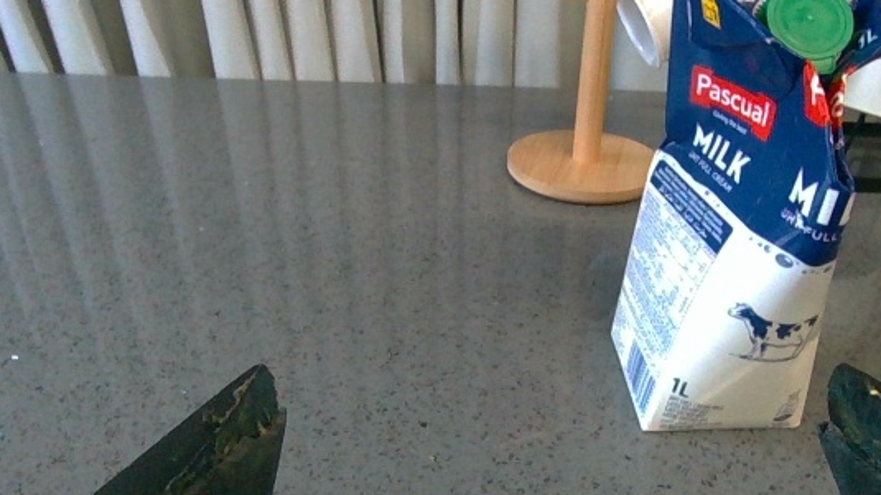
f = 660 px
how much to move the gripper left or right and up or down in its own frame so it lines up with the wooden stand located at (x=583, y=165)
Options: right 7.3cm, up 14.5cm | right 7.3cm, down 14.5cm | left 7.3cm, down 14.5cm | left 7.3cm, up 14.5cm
right 7.3cm, down 14.5cm

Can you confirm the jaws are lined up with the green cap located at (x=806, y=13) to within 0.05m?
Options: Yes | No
No

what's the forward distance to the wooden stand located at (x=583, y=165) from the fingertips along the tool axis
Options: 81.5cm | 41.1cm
41.1cm

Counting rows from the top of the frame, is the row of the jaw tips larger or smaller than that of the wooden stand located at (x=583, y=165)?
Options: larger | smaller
larger

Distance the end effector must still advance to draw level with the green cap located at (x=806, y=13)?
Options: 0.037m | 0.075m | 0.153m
0.153m

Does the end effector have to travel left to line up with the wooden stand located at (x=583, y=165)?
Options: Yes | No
No

